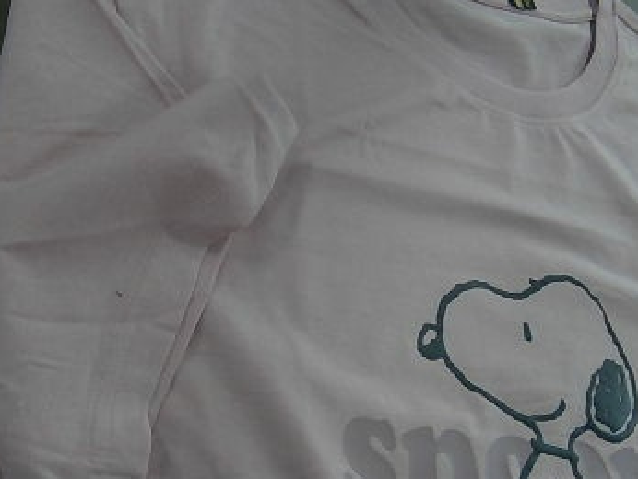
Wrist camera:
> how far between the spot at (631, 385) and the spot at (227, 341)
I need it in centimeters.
20.6 centimeters
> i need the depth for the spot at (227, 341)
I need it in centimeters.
31.7 centimeters
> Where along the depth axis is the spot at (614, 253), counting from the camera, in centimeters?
43.8 centimeters
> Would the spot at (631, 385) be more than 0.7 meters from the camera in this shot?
no
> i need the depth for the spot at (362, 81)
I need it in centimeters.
40.3 centimeters
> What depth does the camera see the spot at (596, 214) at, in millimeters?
443 millimeters
